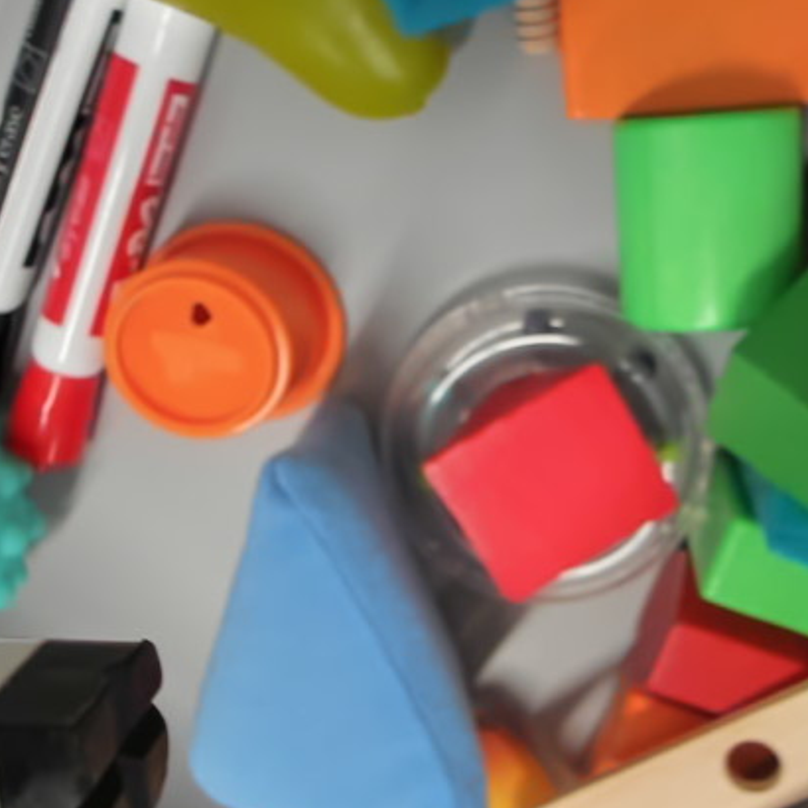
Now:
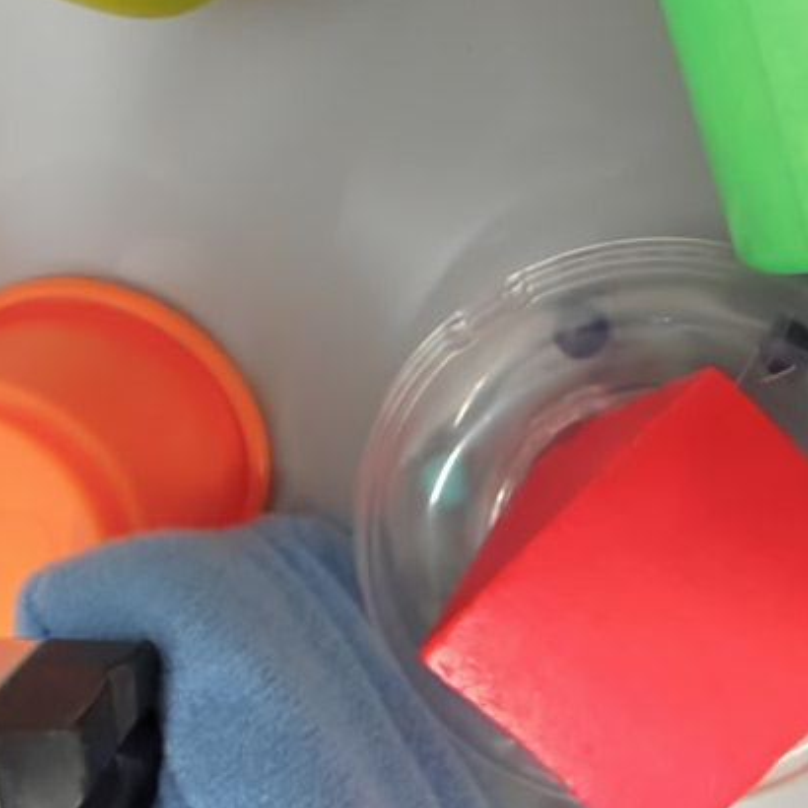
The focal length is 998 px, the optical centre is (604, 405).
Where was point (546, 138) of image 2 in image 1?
[544, 225]
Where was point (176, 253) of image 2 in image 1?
[328, 230]
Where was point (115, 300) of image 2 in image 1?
[291, 247]
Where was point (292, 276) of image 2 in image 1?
[387, 259]
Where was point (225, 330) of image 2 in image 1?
[341, 278]
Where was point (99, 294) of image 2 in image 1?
[284, 242]
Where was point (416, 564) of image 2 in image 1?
[412, 433]
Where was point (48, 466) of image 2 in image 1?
[258, 326]
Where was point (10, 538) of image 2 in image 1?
[226, 357]
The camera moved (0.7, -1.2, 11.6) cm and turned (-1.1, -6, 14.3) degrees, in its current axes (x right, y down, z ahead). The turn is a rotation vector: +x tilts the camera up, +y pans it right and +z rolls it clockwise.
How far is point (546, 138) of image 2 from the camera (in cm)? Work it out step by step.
Same point in image 1: (544, 225)
Lens distortion: small
With the camera's turn undone = (544, 225) rotated by (1.1, 6, -14.3) degrees = (602, 213)
Shift in y = 213 − 138 = 75 px
Pixels from centre = 213 − 405 = -192 px
Depth = (focal length × move down − pixels from centre × move ahead) ÷ shift = (998 × (-1.2) − (-192) × 11.6) ÷ 75 = (-1197.6 − (-2227.2)) ÷ 75 = 1029.6 ÷ 75 = 13.7 cm
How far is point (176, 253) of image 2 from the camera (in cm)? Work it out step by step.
Same point in image 1: (328, 230)
Lens distortion: small
With the camera's turn undone = (328, 230) rotated by (1.1, 6, -14.3) degrees = (400, 274)
Shift in x = 400 − 176 = 224 px
Pixels from centre = 400 − 604 = -204 px
Depth = (focal length × move right − pixels from centre × move ahead) ÷ shift = (998 × 0.7 − (-204) × 11.6) ÷ 224 = (698.6 − (-2366.4)) ÷ 224 = 3065 ÷ 224 = 13.7 cm
